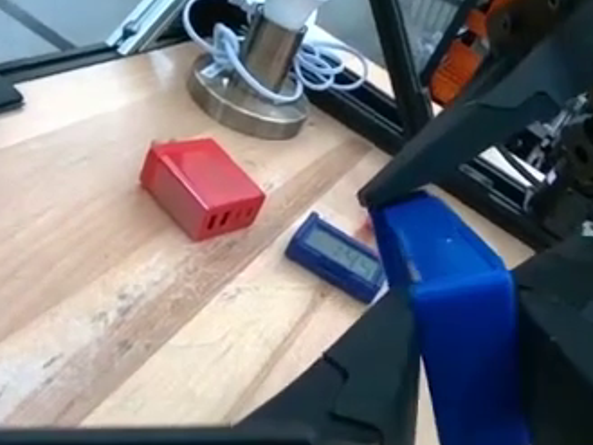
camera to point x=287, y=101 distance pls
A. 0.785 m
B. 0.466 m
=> B.
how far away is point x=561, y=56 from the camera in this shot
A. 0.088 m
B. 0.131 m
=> B.
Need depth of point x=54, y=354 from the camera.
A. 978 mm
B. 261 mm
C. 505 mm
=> B.
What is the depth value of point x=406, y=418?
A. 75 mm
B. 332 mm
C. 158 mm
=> A.
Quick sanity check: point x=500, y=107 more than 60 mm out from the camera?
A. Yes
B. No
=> A.
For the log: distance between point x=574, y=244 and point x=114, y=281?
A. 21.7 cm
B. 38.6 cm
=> A.
